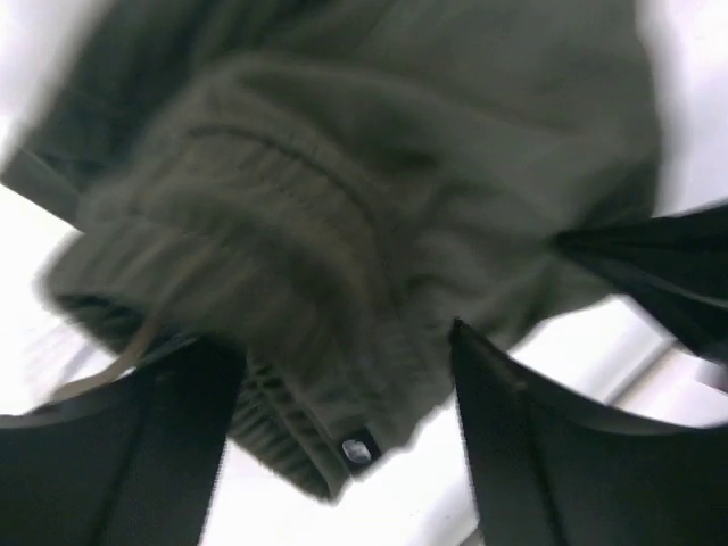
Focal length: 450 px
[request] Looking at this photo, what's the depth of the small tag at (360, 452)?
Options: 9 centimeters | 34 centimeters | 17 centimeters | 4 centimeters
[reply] 17 centimeters
